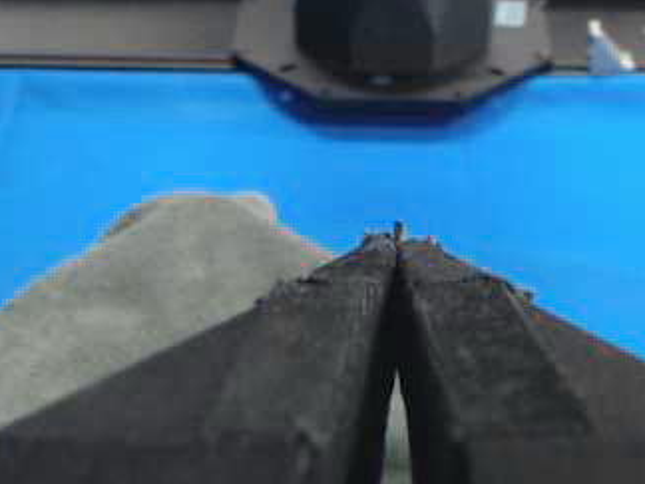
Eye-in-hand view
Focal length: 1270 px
Q1. Does point (8, 337) or point (279, 208) sit farther from the camera?
A1. point (279, 208)

Q2. Is the separation between point (389, 68) and the camera under 200cm?
A2. yes

Q3. Does point (267, 48) sit beyond the 110cm mark from the camera?
A3. no

